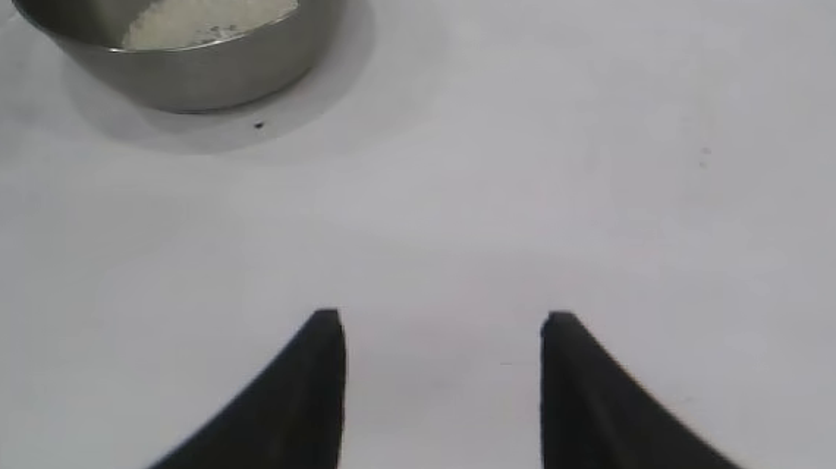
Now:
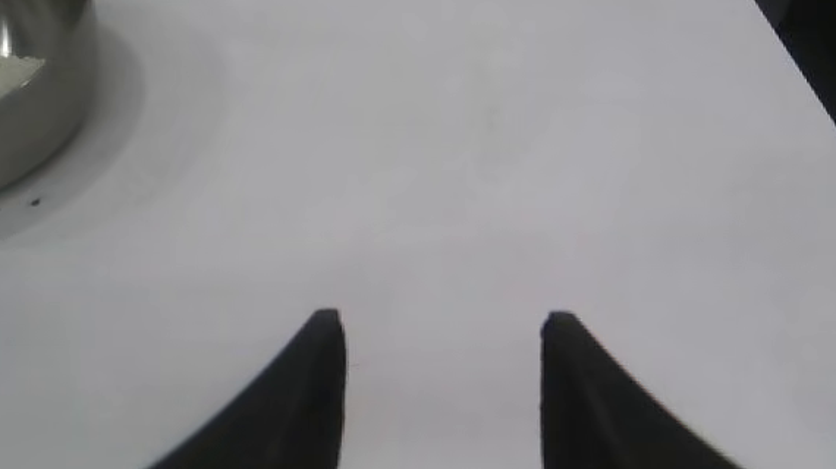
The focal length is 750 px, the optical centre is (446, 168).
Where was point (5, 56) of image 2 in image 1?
out of view
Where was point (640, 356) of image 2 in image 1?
[803, 453]
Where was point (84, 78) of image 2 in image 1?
[329, 25]
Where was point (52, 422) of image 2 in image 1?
[229, 324]
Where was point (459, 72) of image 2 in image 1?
[678, 103]
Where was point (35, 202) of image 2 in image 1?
[260, 125]
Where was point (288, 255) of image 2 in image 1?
[465, 237]
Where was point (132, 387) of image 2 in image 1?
[302, 316]
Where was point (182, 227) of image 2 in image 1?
[377, 183]
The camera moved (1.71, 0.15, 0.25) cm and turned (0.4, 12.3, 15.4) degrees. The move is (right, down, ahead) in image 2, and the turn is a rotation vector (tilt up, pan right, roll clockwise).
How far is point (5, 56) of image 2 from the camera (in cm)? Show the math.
Same point in image 1: out of view, so can't triangulate
Estimated depth ≈ 47.8 cm
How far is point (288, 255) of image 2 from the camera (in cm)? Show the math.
Same point in image 1: (465, 237)
Lens distortion: small
With the camera's turn undone = (465, 237) rotated by (-0.4, -12.3, -15.4) degrees = (323, 257)
Shift in x = 323 - 288 = 35 px
Pixels from centre = 323 - 446 = -123 px
Depth = (focal length · move right - pixels from centre · move ahead) / shift = (750 · 1.71 - (-123) · 0.25) / 35 = (1282.5 - (-30.75)) / 35 = 1313.25 / 35 = 37.5 cm
